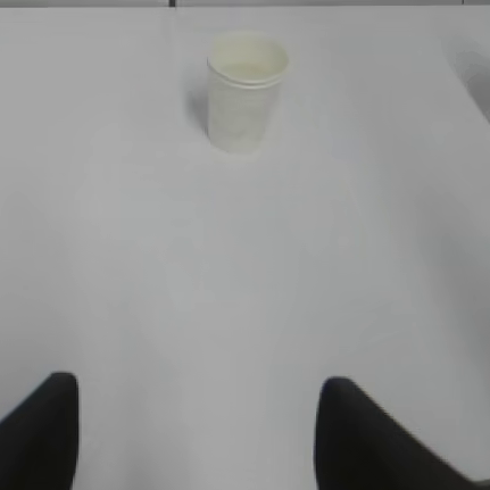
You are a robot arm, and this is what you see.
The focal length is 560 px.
Input: To line the hand up with the cup, how far left or right, and how far up or down?
A: left: 4 cm and up: 5 cm
B: left: 4 cm and down: 5 cm
C: right: 4 cm and down: 5 cm
D: right: 4 cm and up: 5 cm
Output: D
Input: What's the depth to the cup?
A: 50 cm
B: 91 cm
C: 164 cm
D: 28 cm
Output: A
